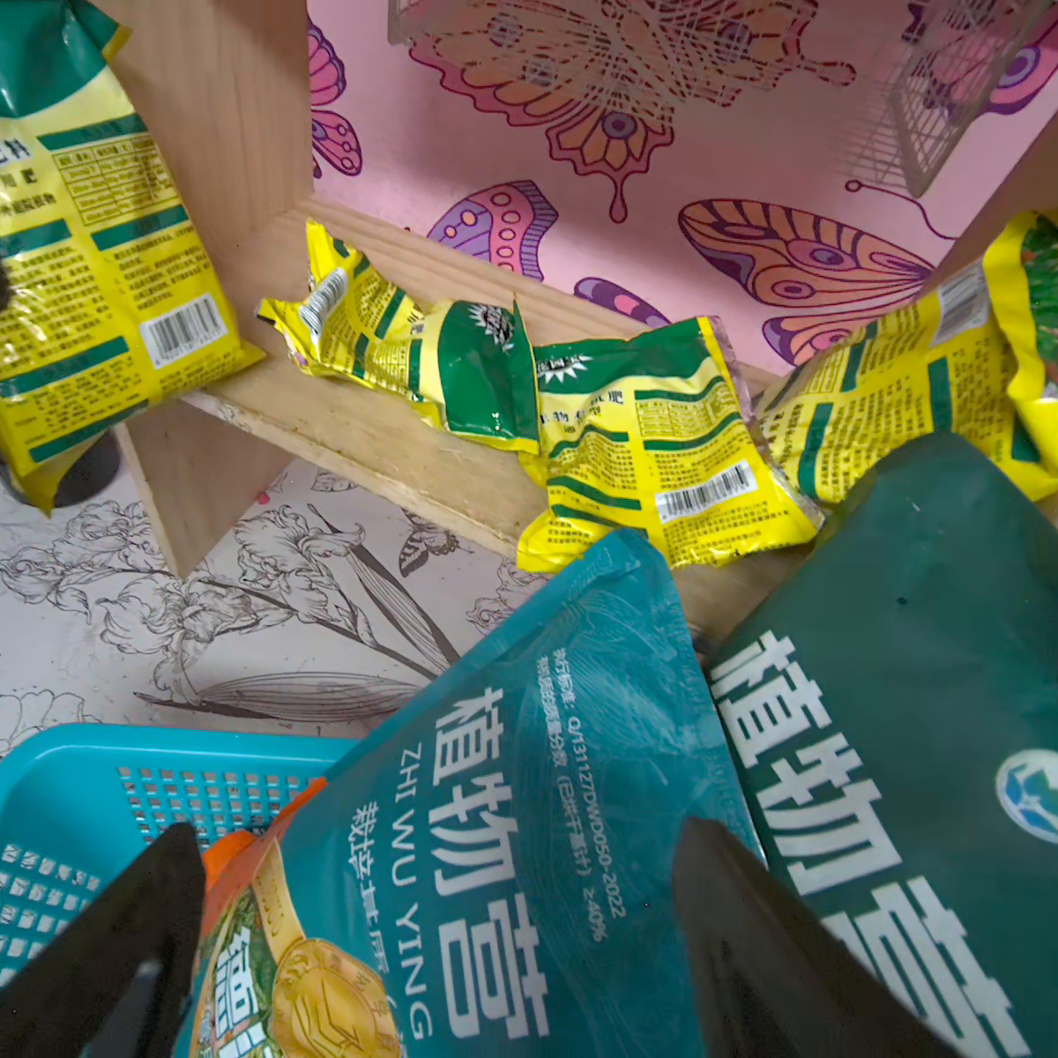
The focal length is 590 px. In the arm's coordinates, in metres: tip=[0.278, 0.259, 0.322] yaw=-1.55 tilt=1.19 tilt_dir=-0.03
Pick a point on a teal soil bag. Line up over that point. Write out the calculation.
Teal soil bag: at (1033, 817)
Going straight down, the gripper lands at: (406, 960)
Error right in the image ≈ 0.144 m
Error up in the image ≈ 0.020 m
Image right, in the arm's axes = (cos(yaw), sin(yaw)) = (cos(-1.55), sin(-1.55)) = (0.021, -1.000)
Image up, in the arm's axes = (-sin(yaw), cos(yaw)) = (1.000, 0.021)
Move = error right · image right + error up · image up = 0.144 · (0.021, -1.000) + 0.020 · (1.000, 0.021) = (0.023, -0.144) m
Goal = tip + move = (0.278, 0.259) + (0.023, -0.144) = (0.301, 0.115) m
Distance to move = √(0.023² + (-0.144)²) = 0.146 m
Lined up to begin with (within 0.02 m)? 0.146 ≥ 0.02, so no
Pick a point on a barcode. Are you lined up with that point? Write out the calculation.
Barcode: at (192, 324)
Going straight down, the gripper lands at: (406, 960)
Error right in the image ≈ -0.104 m
Error up in the image ≈ 0.197 m
Image right, in the arm's axes = (cos(yaw), sin(yaw)) = (cos(-1.55), sin(-1.55)) = (0.021, -1.000)
Image up, in the arm's axes = (-sin(yaw), cos(yaw)) = (1.000, 0.021)
Move = error right · image right + error up · image up = -0.104 · (0.021, -1.000) + 0.197 · (1.000, 0.021) = (0.195, 0.108) m
Goal = tip + move = (0.278, 0.259) + (0.195, 0.108) = (0.473, 0.367) m
Distance to move = √(0.195² + 0.108²) = 0.223 m
Lined up (within 0.02 m)? 0.223 ≥ 0.02, so no
